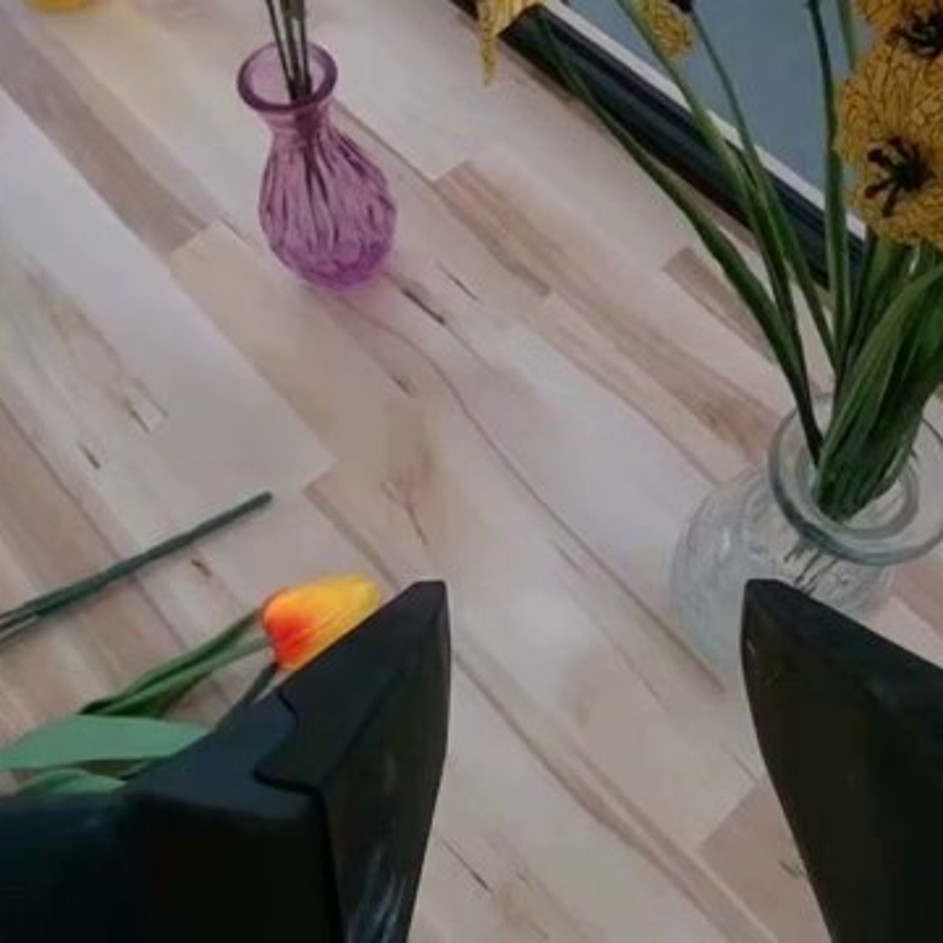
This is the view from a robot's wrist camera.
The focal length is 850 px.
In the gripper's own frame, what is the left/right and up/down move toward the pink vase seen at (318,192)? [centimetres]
left: 9.5 and up: 4.1
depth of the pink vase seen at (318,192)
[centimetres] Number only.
36.0
